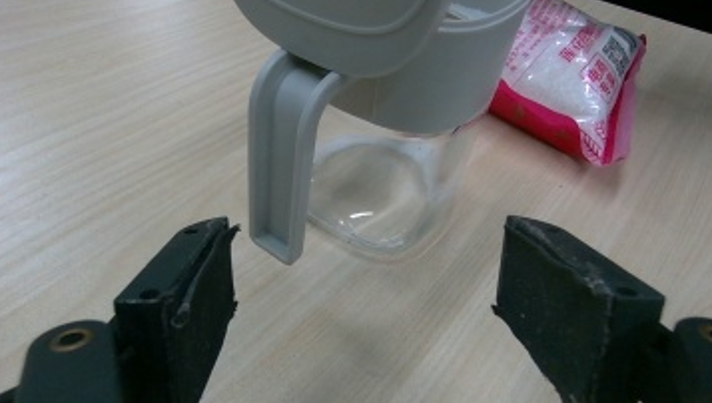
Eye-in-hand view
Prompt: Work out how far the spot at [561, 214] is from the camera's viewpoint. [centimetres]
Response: 22.5 centimetres.

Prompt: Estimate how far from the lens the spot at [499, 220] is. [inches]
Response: 8.4 inches.

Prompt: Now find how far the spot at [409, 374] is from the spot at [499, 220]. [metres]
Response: 0.096 metres.

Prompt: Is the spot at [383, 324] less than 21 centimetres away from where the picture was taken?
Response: Yes.

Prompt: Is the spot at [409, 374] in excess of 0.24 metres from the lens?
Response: No.

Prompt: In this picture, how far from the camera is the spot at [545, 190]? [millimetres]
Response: 237 millimetres.

